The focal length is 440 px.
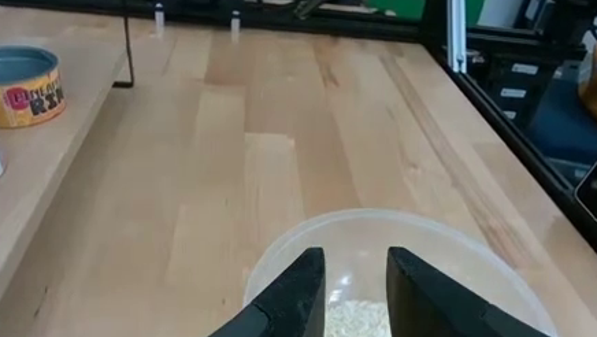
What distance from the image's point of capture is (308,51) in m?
0.628

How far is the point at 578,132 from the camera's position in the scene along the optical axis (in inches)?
46.16

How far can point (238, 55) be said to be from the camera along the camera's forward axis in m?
0.582

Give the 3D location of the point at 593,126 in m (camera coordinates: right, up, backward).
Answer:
(0.832, 0.118, -1.219)

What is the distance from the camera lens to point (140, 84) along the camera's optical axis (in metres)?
0.484

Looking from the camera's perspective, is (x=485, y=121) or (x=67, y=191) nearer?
(x=67, y=191)

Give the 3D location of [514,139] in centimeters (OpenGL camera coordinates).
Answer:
(23.9, 3.3, -48.3)

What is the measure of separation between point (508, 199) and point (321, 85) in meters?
0.252

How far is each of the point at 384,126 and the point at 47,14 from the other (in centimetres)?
49.0

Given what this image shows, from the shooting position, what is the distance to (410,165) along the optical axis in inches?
16.36

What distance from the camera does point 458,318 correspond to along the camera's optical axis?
0.222 ft

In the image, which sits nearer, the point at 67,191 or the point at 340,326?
the point at 340,326

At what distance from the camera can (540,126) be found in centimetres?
116.8

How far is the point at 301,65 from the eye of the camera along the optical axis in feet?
1.912

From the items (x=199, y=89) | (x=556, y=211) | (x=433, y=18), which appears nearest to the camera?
(x=556, y=211)

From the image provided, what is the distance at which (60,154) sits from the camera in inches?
11.49

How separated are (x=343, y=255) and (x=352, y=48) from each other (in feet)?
1.480

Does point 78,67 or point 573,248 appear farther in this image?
point 78,67

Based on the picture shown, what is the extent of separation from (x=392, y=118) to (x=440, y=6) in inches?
11.27

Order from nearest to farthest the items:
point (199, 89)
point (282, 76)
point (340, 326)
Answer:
point (340, 326)
point (199, 89)
point (282, 76)

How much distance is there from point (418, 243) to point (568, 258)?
0.149 metres

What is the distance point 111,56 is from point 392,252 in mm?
394

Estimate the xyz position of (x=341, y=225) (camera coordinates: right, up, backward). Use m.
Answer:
(0.027, -0.035, -0.271)
